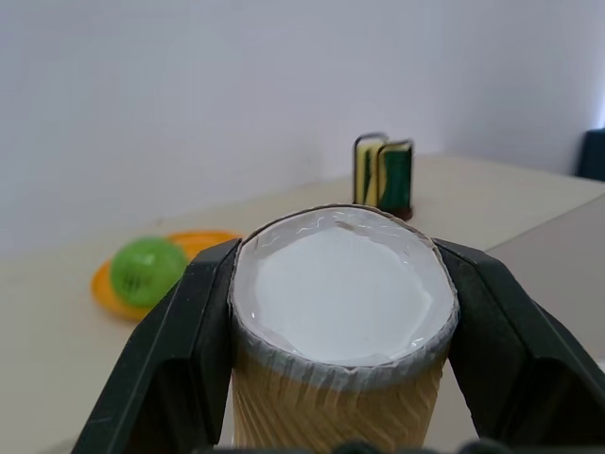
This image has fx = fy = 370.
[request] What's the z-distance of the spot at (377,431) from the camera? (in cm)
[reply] Around 7 centimeters
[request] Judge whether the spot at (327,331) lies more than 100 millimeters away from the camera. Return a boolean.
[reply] False
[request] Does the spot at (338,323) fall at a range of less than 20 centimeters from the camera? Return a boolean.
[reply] True
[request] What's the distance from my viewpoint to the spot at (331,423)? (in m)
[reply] Around 0.07 meters
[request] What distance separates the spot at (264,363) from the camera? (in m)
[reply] Around 0.07 meters
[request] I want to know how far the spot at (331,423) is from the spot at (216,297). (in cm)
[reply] Around 3 centimeters
